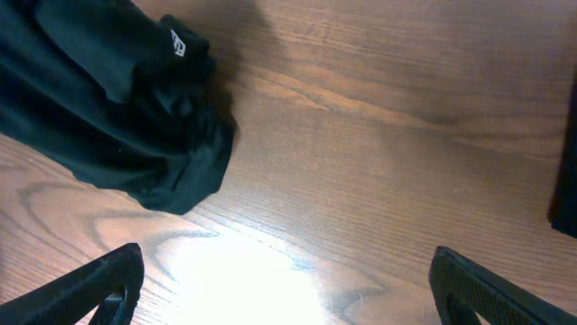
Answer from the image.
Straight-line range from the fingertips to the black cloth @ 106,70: 19 cm.
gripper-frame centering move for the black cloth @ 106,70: Left by 13 cm; up by 4 cm.
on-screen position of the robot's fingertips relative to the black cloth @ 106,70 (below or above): Below.
